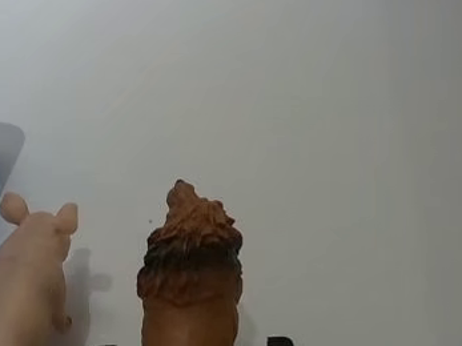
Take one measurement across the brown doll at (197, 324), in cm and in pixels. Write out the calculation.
Real size: about 2.9 cm
Edges: (142, 324), (237, 325)
Size in pixels = sqrt((237 - 142)^2 + (325 - 324)^2) = 95 px
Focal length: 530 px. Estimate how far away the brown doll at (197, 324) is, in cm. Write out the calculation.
Distance = focal length * real size / size in pixels = 530 * 2.9 / 95 = 16.2 cm
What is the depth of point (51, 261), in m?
0.18
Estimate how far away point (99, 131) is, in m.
0.29
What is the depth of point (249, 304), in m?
0.22
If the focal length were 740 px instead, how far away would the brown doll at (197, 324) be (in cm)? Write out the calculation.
Distance = focal length * real size / size in pixels = 740 * 2.9 / 95 = 22.6 cm
